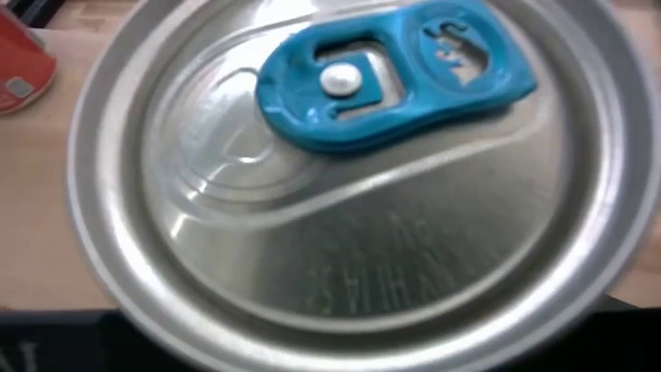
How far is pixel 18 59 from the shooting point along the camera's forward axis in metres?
0.21

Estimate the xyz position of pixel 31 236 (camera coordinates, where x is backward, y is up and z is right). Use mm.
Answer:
(-196, -29, -175)

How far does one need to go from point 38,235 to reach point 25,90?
0.10 meters

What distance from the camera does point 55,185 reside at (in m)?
0.21

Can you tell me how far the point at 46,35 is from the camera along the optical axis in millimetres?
268

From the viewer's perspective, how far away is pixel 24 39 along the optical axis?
21.6 cm

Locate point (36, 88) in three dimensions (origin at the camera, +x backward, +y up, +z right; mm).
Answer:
(-226, 66, -198)

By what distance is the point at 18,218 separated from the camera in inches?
7.96

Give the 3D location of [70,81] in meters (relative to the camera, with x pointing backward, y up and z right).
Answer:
(-0.245, 0.077, -0.189)

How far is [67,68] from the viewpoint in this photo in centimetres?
25.0

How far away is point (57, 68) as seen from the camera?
24.8 centimetres

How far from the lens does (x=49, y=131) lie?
22.7 cm

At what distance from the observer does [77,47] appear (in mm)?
261
